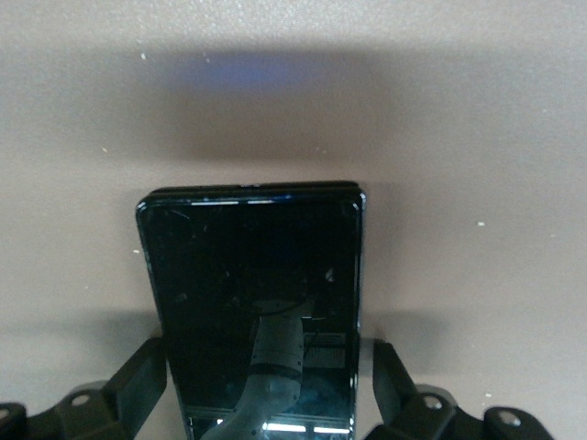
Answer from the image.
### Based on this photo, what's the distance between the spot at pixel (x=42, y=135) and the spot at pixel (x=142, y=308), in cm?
I'd say 6.8 cm.

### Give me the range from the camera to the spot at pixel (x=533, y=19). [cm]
9.6 cm or so.

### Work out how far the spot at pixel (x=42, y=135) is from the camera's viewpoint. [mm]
Depth: 108 mm.

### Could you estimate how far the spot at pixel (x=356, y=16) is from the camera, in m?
Roughly 0.096 m.

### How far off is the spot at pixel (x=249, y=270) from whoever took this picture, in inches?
Roughly 4.6 in from the viewpoint.

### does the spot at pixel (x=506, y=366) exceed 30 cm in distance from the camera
no

